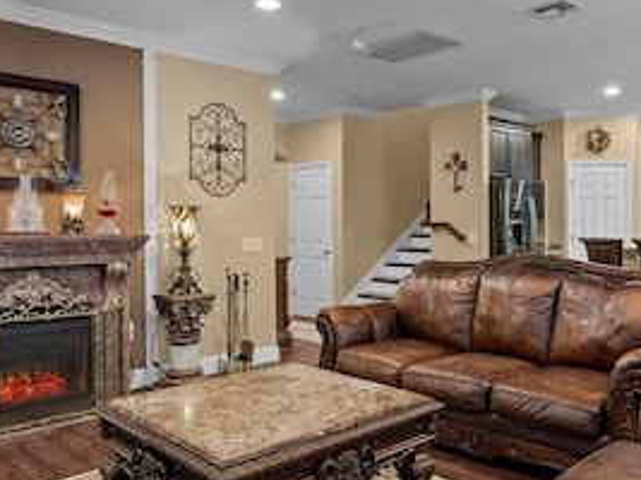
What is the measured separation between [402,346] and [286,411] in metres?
1.46

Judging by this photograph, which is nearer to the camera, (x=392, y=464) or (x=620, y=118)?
(x=392, y=464)

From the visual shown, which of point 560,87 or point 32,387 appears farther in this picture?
point 560,87

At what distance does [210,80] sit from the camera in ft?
17.3

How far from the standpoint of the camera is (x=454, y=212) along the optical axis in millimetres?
6772

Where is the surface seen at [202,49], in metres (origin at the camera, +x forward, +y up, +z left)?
(5.15, 1.54, 0.91)

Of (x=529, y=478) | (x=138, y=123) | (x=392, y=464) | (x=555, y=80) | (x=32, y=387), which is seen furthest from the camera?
(x=555, y=80)

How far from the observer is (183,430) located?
2218 mm

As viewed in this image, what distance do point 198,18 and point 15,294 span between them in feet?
7.09

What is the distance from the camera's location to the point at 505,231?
21.8ft

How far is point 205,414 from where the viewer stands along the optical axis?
2.38m

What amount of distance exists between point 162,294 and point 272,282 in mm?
1019

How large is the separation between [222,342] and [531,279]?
282 centimetres

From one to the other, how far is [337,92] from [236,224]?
203 centimetres

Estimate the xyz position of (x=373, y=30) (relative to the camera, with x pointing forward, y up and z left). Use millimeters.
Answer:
(4515, 1537, -411)

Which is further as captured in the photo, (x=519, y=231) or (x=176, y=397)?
(x=519, y=231)

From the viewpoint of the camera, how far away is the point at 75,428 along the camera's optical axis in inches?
157

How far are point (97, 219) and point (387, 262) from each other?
408 cm

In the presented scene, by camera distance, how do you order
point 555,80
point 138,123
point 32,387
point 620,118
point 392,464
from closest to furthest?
point 392,464
point 32,387
point 138,123
point 555,80
point 620,118

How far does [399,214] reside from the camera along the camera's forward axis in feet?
26.6

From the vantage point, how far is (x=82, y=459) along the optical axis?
3.45 metres

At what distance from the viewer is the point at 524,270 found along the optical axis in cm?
360

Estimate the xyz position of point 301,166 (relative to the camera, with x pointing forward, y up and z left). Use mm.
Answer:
(7949, 931, 190)
